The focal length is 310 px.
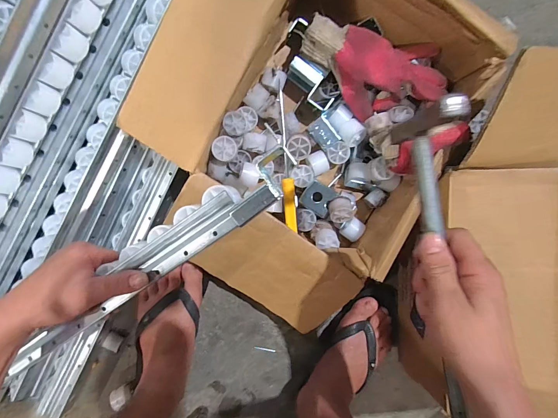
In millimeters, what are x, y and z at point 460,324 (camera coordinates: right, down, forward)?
(134, 85, 229)

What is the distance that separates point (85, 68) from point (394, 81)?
39.6cm

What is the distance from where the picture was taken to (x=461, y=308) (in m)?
0.23

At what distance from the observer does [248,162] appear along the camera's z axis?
46.5 centimetres

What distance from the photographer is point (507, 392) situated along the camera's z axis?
8.74 inches

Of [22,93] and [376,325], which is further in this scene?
[376,325]

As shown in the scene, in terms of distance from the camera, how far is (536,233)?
37.0 cm

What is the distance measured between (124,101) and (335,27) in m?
0.30

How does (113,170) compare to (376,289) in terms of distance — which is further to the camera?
(376,289)

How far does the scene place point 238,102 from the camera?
44.7 cm

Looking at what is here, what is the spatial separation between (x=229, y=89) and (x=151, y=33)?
0.14 metres

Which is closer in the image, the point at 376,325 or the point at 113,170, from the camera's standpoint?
the point at 113,170

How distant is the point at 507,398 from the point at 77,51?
533mm

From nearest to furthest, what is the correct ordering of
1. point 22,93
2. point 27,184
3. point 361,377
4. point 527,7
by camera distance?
1. point 22,93
2. point 27,184
3. point 361,377
4. point 527,7

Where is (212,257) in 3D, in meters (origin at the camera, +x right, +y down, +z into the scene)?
(-0.092, 0.067, 0.422)

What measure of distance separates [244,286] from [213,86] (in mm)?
271

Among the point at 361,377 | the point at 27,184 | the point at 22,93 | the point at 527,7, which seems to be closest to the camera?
the point at 22,93

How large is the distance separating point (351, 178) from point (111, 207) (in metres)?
0.36

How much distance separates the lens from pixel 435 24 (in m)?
0.42

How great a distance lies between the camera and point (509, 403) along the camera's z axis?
0.22 metres

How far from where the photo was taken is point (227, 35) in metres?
0.35

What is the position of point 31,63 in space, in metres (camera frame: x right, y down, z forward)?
(-0.266, -0.157, 0.327)

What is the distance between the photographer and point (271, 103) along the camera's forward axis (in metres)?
0.45
